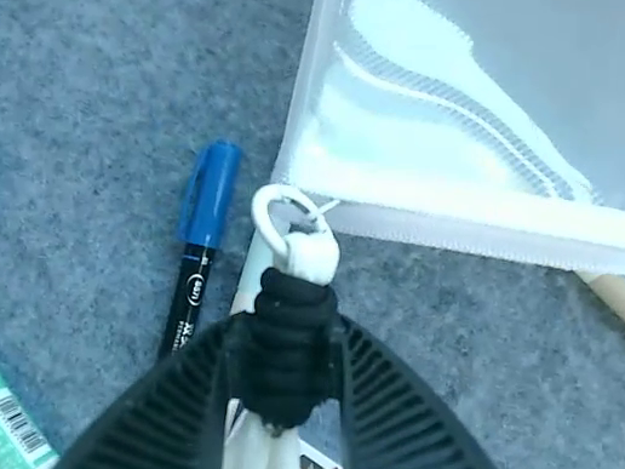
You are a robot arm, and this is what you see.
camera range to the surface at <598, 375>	196 millimetres
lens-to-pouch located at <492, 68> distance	214 millimetres
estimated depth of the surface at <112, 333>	205 millimetres
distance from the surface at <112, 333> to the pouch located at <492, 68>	178 millimetres
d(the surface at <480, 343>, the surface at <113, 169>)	155 millimetres
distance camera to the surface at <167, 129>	217 millimetres
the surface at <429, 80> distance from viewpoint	215 millimetres
